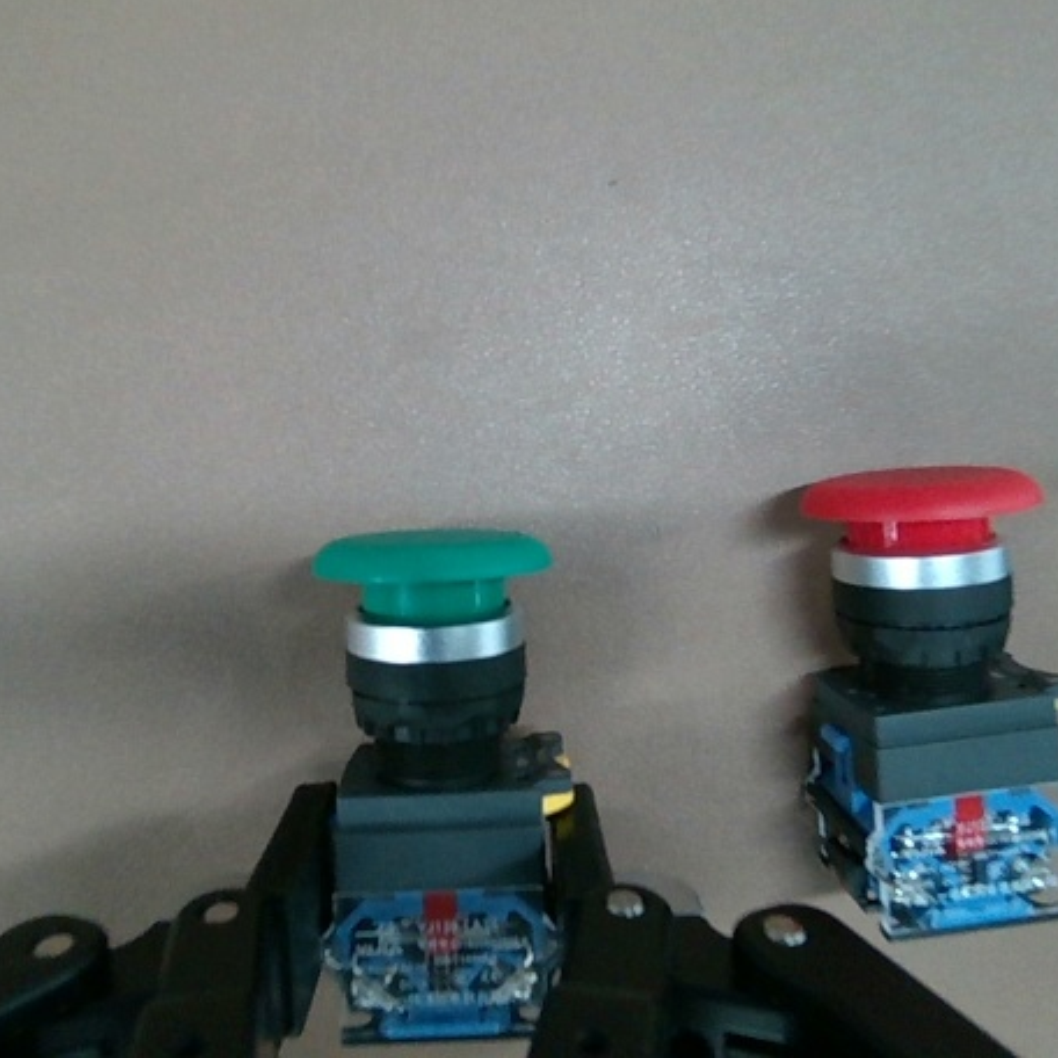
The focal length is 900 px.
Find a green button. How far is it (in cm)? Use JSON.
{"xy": [421, 576], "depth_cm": 13.8}
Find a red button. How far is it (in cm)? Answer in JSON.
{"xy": [910, 511], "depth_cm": 14.3}
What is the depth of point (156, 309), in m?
0.17
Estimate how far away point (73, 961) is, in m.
0.10
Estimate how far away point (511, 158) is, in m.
0.17
